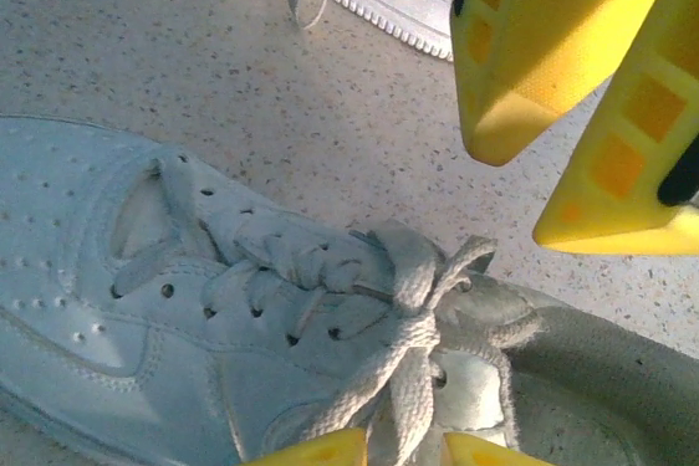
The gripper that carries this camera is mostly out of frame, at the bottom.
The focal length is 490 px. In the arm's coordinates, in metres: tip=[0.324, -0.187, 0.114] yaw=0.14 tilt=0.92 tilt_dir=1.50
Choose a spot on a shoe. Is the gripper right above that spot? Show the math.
Shoe: at (192, 328)
Going straight down, the gripper lands at: (393, 461)
Gap right in the picture ≈ -0.048 m
Gap up in the picture ≈ 0.033 m
Picture right, in the arm's axes = (cos(yaw), sin(yaw)) = (cos(0.14), sin(0.14)) = (0.990, 0.140)
Picture up, in the arm's axes = (-sin(yaw), cos(yaw)) = (-0.140, 0.990)
Move = gap right × picture right + gap up × picture up = -0.048 × (0.990, 0.140) + 0.033 × (-0.140, 0.990) = (-0.052, 0.026) m
Goal = tip + move = (0.324, -0.187) + (-0.052, 0.026) = (0.272, -0.161) m
Distance to move = √((-0.052)² + 0.026²) = 0.058 m
Lined up (within 0.02 m)? 0.058 ≥ 0.02, so no
